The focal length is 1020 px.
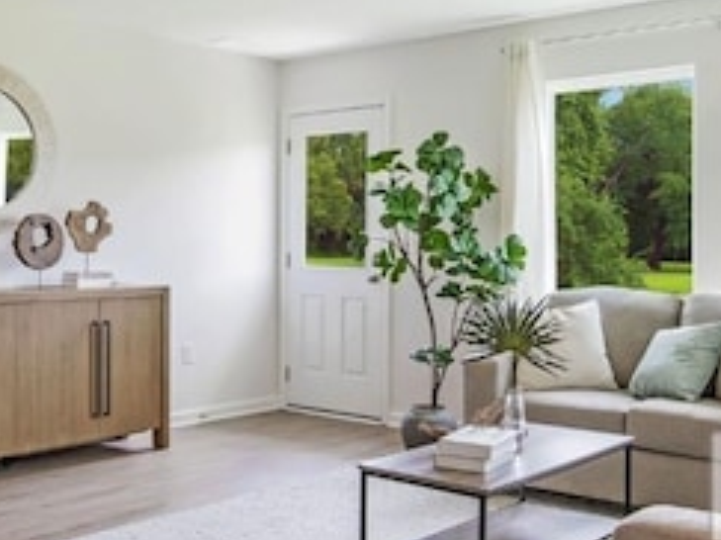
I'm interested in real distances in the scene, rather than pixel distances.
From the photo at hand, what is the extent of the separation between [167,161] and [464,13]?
6.38 ft

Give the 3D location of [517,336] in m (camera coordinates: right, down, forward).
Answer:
(0.56, 0.24, 3.78)

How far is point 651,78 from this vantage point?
17.8 feet

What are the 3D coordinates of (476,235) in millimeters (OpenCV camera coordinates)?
(614, -185, 5609)

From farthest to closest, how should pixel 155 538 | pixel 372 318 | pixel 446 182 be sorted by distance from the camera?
pixel 372 318 → pixel 446 182 → pixel 155 538

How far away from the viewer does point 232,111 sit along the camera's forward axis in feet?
21.4

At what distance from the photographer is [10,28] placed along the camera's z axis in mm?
5139

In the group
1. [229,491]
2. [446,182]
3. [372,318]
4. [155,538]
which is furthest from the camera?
[372,318]

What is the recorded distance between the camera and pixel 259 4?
521cm

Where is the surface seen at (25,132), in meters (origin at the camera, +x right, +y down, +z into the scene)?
(-1.77, -0.73, 5.23)

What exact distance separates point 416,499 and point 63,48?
10.0 feet

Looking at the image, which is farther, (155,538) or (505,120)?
(505,120)

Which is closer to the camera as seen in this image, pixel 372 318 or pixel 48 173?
pixel 48 173

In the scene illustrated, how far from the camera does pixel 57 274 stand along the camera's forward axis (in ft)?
17.6

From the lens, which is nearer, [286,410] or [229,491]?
[229,491]

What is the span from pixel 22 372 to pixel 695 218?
133 inches

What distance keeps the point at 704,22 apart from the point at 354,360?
2.81 metres

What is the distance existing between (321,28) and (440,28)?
677 mm

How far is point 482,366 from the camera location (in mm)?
4685

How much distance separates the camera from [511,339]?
3.78 meters

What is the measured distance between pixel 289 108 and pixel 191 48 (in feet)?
2.84

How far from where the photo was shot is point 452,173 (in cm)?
538

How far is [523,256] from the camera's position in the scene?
17.6ft
